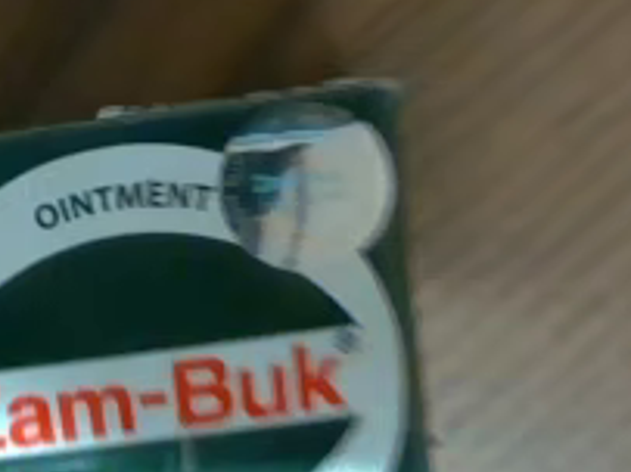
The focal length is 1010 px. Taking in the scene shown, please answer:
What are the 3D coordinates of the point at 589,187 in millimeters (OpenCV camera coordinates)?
(34, -6, 141)

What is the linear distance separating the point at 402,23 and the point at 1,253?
0.061 m

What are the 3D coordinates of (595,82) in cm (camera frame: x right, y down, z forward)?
(3.5, -2.0, 13.9)

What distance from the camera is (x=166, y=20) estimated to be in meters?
0.129

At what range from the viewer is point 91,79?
0.422 feet

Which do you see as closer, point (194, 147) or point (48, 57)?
point (194, 147)

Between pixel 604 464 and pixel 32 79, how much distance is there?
0.093 metres

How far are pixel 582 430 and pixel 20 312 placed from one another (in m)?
0.081

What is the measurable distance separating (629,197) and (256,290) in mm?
58

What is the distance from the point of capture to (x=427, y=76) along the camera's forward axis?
13.5 cm

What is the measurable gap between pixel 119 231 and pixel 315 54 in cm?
4.1

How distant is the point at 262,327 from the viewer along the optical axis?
11.0 cm

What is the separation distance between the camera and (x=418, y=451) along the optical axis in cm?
11.6

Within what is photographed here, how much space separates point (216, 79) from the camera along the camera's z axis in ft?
0.431

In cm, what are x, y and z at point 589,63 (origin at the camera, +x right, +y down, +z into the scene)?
(3.4, -2.2, 13.8)

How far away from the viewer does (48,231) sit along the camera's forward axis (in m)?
0.105

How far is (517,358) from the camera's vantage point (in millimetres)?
143

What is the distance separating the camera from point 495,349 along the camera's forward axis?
143 mm
